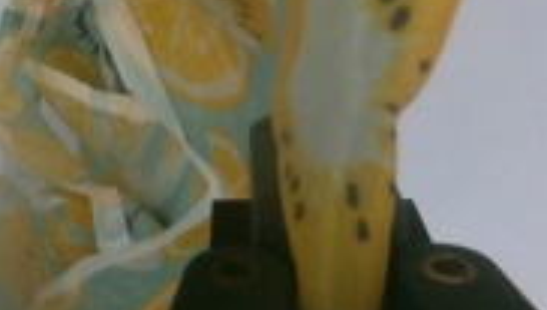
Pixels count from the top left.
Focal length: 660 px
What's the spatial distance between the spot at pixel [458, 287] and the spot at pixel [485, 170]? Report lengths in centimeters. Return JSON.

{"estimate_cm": 27.8}

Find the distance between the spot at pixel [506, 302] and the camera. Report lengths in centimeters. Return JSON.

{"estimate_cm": 6.8}

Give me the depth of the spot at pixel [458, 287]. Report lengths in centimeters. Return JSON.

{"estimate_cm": 7.1}

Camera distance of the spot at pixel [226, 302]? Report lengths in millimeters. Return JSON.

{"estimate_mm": 69}

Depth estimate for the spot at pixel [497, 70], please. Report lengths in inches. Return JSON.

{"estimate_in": 13.1}

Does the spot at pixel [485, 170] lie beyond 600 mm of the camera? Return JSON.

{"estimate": false}

